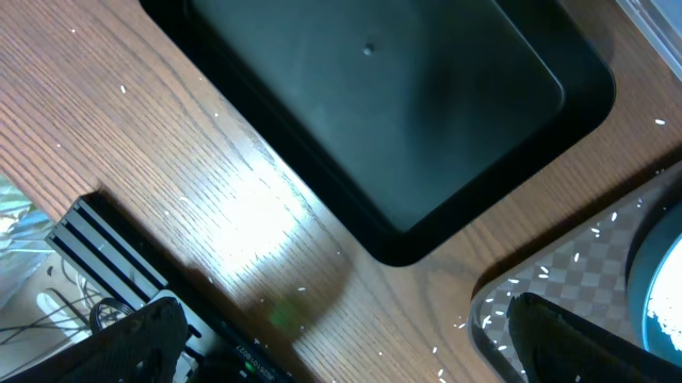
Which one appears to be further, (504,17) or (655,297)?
(655,297)

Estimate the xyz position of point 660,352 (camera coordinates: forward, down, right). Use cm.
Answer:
(26.6, 12.4, 24.5)

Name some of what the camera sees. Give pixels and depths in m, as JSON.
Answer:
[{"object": "shallow black tray", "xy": [405, 106], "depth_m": 0.256}]

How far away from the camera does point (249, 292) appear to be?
1.017 ft

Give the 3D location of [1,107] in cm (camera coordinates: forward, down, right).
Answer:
(29.5, -7.3, -29.5)

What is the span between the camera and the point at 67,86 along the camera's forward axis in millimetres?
283

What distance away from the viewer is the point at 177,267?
312 mm

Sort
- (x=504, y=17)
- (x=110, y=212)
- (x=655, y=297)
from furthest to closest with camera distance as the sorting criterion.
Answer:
(x=110, y=212), (x=655, y=297), (x=504, y=17)

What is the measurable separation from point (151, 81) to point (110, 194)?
109 mm

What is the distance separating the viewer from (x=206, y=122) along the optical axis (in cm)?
27.7

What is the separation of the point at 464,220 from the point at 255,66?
0.194 m

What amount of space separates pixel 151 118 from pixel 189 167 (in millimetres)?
49

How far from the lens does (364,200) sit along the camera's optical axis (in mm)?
277

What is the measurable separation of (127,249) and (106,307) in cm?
7.2

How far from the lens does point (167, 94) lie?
27.5 centimetres

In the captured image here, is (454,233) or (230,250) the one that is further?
(230,250)

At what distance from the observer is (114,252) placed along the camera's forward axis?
295 mm

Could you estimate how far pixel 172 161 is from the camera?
28.8cm
